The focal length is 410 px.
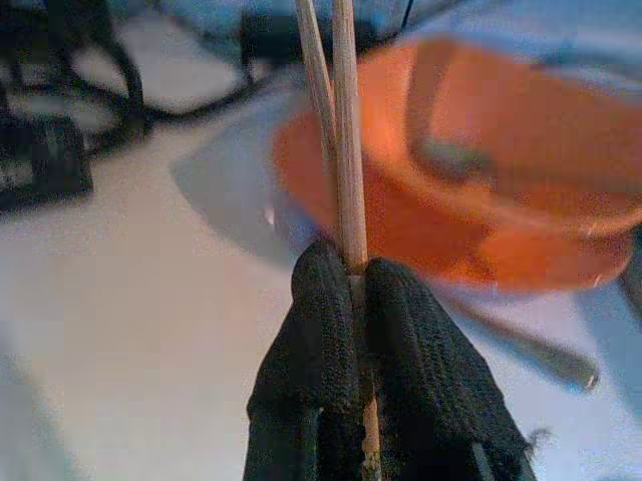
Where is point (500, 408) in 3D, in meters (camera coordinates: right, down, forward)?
(0.025, 0.024, 0.059)

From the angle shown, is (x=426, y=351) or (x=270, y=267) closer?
(x=426, y=351)

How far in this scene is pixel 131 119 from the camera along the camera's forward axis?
0.285 meters

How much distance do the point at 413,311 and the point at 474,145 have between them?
24.8 cm

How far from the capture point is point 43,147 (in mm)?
235

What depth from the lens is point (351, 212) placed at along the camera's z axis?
0.322ft

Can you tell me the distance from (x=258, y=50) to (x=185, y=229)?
0.645ft

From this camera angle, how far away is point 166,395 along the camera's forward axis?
172mm

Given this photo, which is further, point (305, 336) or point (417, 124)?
point (417, 124)

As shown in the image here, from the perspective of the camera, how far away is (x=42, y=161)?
0.761 feet

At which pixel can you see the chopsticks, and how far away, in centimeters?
(346,170), 9.9 centimeters

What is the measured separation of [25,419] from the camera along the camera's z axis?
16.2 centimetres

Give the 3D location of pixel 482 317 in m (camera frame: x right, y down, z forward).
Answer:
(0.083, 0.040, 0.215)

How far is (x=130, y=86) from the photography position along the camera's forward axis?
1.019 feet

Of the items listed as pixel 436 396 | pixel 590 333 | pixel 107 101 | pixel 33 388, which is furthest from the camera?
pixel 107 101

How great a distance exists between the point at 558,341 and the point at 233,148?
23.1 centimetres

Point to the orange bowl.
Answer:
(502, 131)

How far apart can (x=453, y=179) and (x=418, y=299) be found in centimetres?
21.3

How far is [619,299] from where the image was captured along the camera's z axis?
0.232 metres
